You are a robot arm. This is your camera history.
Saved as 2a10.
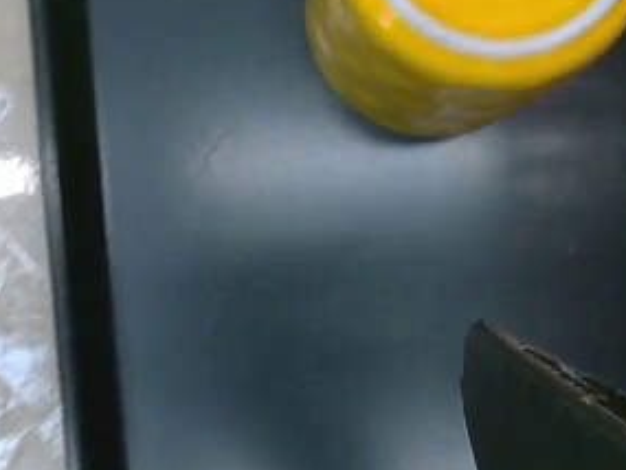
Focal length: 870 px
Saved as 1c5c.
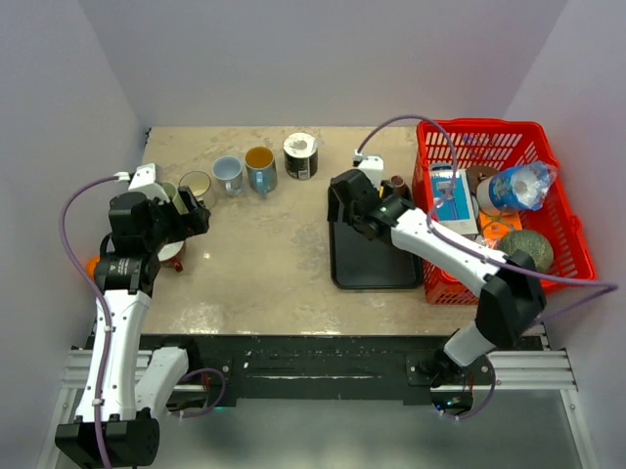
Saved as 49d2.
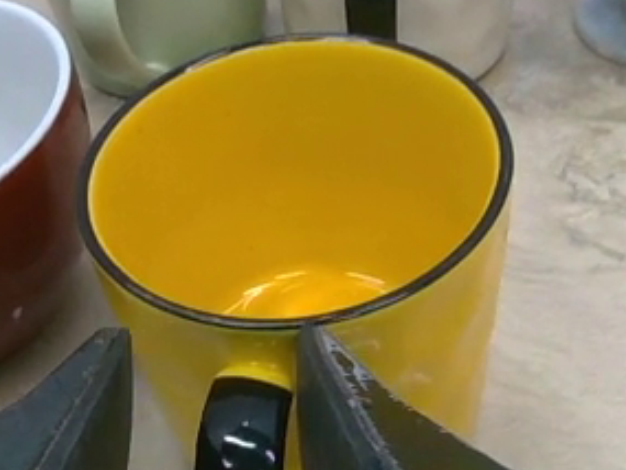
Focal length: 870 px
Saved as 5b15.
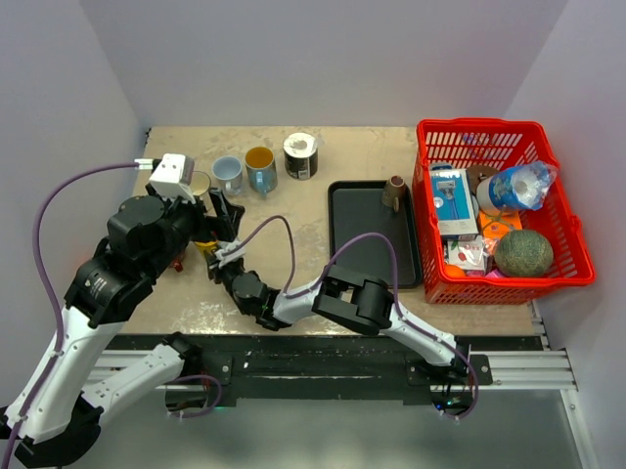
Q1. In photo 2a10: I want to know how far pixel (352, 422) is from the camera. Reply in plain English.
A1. From the lens, pixel (352, 422) is about 11.9 in away.

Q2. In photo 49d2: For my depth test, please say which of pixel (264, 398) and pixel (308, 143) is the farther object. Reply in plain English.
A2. Of pixel (264, 398) and pixel (308, 143), the more distant from the viewpoint is pixel (308, 143).

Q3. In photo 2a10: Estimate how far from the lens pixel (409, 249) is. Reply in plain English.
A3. From the lens, pixel (409, 249) is about 11.9 in away.

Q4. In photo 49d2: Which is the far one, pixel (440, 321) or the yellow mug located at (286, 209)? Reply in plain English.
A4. Looking at pixel (440, 321) and the yellow mug located at (286, 209), the one further back is the yellow mug located at (286, 209).

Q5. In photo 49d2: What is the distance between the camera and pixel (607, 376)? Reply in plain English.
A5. The depth at pixel (607, 376) is 9.2 in.

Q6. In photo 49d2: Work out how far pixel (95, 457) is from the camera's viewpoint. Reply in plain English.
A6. From where the picture was taken, pixel (95, 457) is about 4.3 in away.

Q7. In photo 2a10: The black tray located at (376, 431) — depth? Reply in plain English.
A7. The z-distance from the camera to the black tray located at (376, 431) is 11.9 in.

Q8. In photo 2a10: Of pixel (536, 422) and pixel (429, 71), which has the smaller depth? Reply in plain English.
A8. Between pixel (536, 422) and pixel (429, 71), the one more in the foreground is pixel (536, 422).

